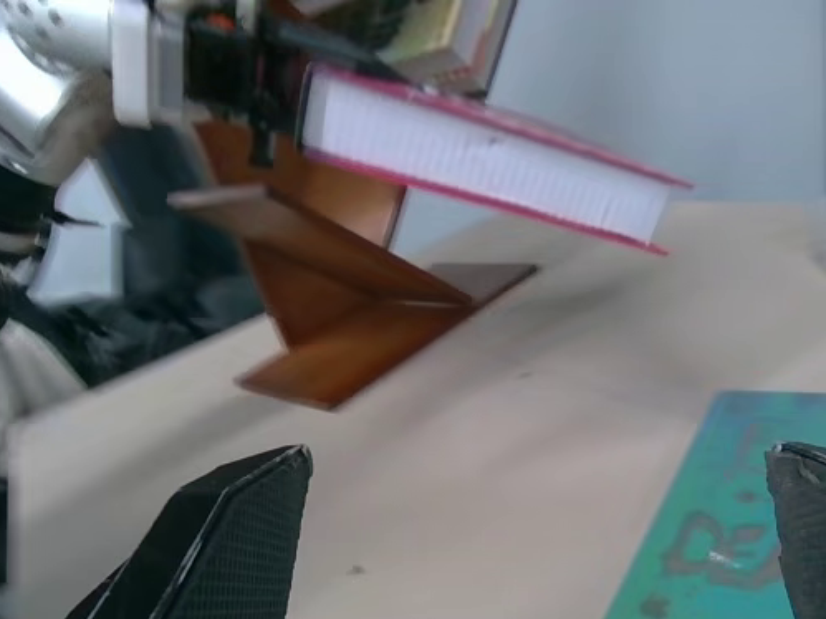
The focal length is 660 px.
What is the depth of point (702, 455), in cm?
31.2
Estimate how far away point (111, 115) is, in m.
0.362
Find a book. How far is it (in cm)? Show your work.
Position in the image: (457, 148)
Edges: (301, 106), (668, 204)
Apparent size = √((668 − 301)² + (204 − 106)²) = 380 px
Physical size ≈ 17.7 cm
Distance = focal length × physical size / apparent size = 660 × 17.7 / 380 = 30.7 cm
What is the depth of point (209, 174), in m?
0.614
